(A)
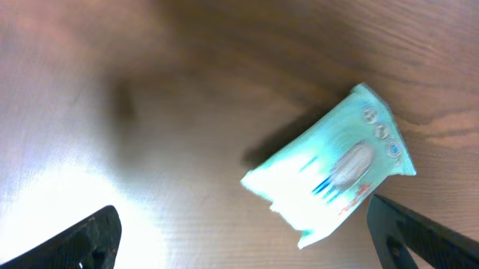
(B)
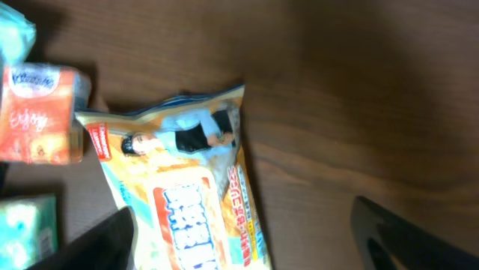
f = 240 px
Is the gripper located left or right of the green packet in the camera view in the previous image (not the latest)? Left
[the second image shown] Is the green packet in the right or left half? Left
